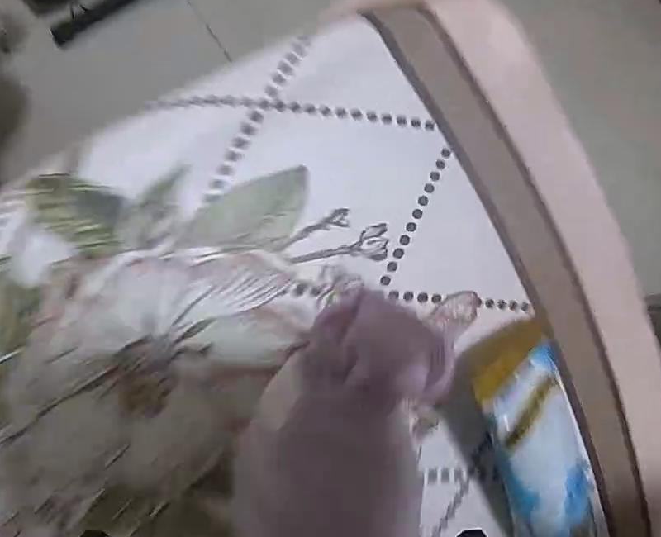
Straight-line distance, the surface at (512, 479) to the surface at (54, 194) in millimeters? Number only.
166

Can you tell me which is farther away, the surface at (157, 506) or the surface at (588, 67)?
surface at (588, 67)

Give me the range from the camera to the surface at (85, 358). Report lengths in millimeters. Number only.
134

